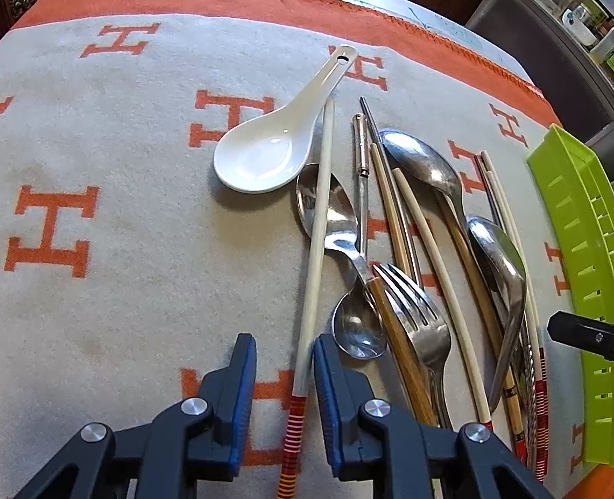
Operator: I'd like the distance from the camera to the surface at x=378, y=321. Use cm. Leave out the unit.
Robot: 13.6
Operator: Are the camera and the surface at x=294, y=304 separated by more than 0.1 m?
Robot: Yes
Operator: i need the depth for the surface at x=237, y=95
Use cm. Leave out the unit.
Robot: 17.3
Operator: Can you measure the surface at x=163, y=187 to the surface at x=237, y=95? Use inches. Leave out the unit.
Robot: 2.9
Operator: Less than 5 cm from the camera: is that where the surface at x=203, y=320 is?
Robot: No
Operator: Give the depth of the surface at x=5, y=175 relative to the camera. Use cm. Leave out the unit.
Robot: 11.4
